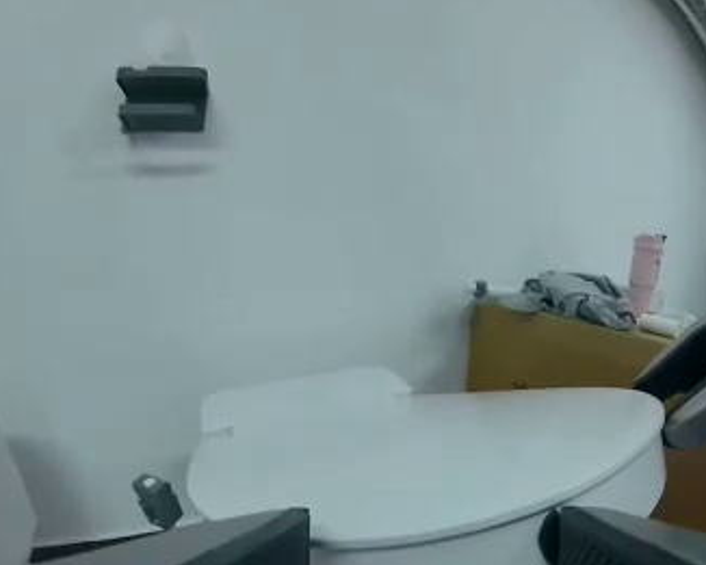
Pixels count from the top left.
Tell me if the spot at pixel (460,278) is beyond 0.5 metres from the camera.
Yes.
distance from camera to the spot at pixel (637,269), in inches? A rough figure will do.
Approximately 31 inches.
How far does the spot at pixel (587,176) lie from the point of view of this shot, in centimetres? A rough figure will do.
Approximately 110 centimetres.
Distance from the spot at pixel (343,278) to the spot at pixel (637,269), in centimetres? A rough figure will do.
Approximately 90 centimetres.
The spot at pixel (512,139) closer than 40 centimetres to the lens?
No.
